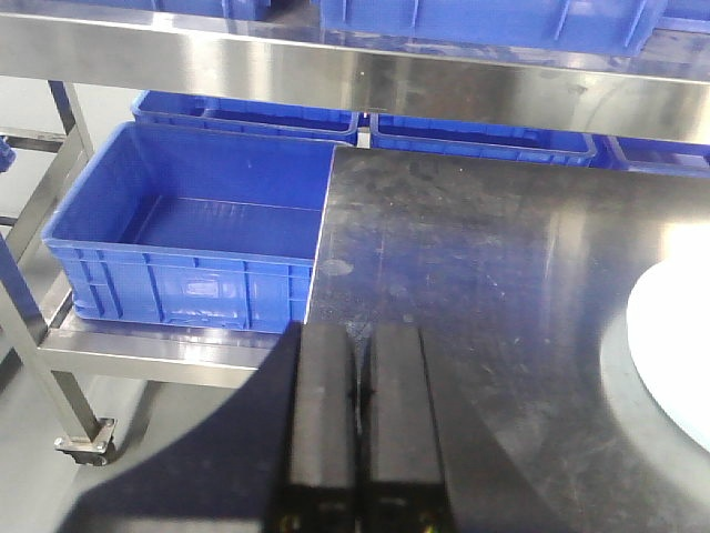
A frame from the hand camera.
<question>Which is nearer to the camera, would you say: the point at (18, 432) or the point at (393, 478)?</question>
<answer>point at (393, 478)</answer>
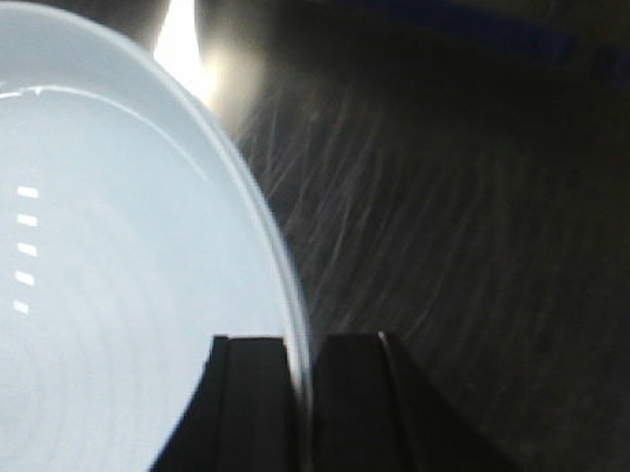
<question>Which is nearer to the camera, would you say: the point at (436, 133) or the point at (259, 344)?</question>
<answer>point at (259, 344)</answer>
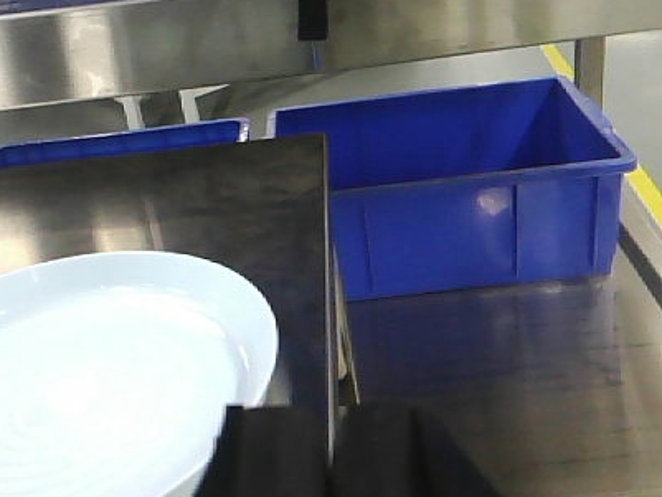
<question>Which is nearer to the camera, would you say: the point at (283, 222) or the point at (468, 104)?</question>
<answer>point at (283, 222)</answer>
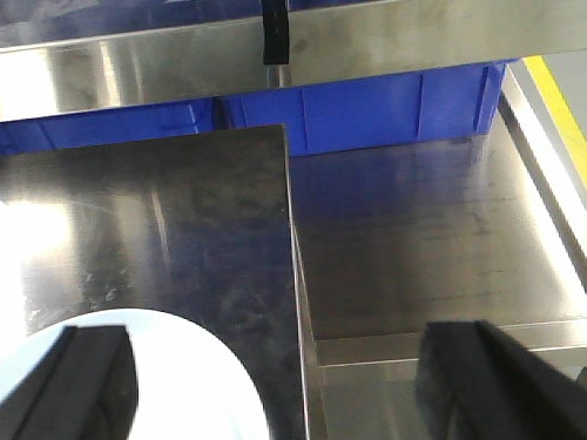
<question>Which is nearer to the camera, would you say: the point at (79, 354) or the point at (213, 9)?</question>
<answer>point at (79, 354)</answer>
